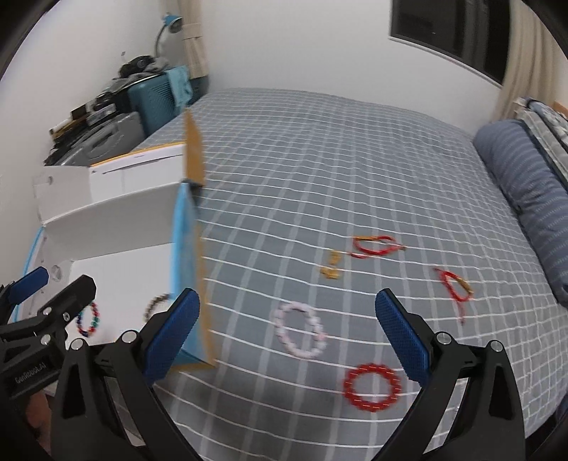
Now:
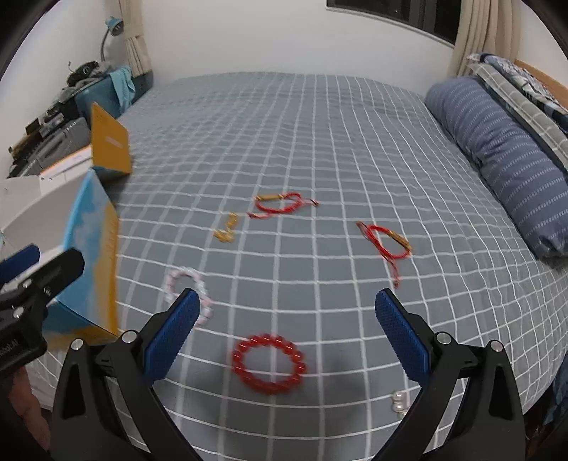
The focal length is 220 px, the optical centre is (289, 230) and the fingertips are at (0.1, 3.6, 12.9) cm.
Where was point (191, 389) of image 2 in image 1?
[305, 414]
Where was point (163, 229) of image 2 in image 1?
[262, 258]
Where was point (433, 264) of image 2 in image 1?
[486, 305]
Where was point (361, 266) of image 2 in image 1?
[439, 306]
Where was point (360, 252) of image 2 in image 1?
[439, 295]
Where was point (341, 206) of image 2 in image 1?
[420, 250]
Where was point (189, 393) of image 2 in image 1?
[302, 418]
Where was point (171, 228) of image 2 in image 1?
[272, 258]
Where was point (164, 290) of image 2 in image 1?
[274, 323]
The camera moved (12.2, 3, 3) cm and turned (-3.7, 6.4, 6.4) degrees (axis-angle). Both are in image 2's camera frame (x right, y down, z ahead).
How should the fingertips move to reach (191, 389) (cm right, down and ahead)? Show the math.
In image 1: (305, 414)
Lens distortion: too large to triangulate
Depth by eye ≈ 16.8 cm
Right of the camera ≈ -10.3 cm
Down from the camera ≈ 16.7 cm
From the fingertips = (right, down, depth) - fingertips = (-10.3, 16.7, 16.8) - (0.1, 3.6, 12.9) = (-10.4, 13.1, 3.9) cm
Would the fingertips close on that exact spot? no
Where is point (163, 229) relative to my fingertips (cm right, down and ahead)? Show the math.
In image 1: (262, 258)
Lens distortion: too large to triangulate
Depth by eye ≈ 30.0 cm
Right of the camera ≈ -19.7 cm
Down from the camera ≈ -0.2 cm
From the fingertips = (right, down, depth) - fingertips = (-19.7, -0.2, 30.0) - (0.1, 3.6, 12.9) = (-19.8, -3.8, 17.1) cm
Would the fingertips close on that exact spot? no
